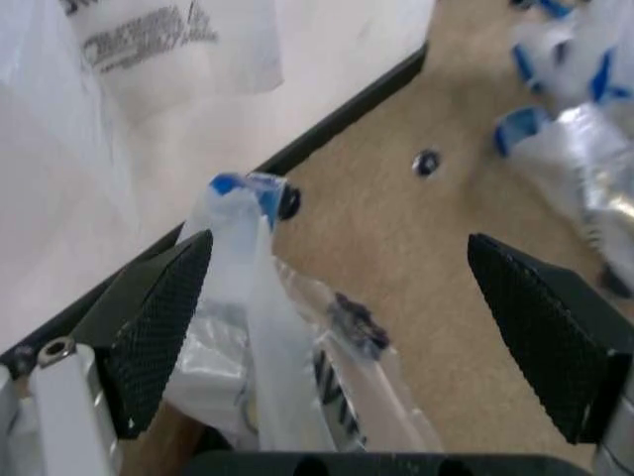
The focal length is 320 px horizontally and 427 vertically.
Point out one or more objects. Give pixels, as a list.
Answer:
- bag [260,326]

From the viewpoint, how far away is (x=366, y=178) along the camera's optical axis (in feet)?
2.003

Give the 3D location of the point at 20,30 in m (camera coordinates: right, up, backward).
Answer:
(-0.170, 0.093, -0.185)

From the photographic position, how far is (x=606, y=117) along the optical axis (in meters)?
0.548

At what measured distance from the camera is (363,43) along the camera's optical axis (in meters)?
0.531

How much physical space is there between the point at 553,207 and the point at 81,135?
673mm

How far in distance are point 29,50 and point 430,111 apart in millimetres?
639

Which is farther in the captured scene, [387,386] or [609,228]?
[609,228]

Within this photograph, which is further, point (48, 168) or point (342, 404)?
point (48, 168)

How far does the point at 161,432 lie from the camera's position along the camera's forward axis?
1.518 ft

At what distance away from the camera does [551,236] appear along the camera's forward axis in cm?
57.1

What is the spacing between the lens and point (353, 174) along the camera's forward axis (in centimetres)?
61.2

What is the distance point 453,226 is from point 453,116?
7.73 inches

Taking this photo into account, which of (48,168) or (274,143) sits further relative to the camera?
(274,143)

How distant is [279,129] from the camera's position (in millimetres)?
529

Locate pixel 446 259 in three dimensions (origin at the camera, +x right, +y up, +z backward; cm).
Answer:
(23.0, -2.2, -55.7)

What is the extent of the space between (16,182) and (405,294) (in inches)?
20.16

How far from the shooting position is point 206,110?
1.350 feet
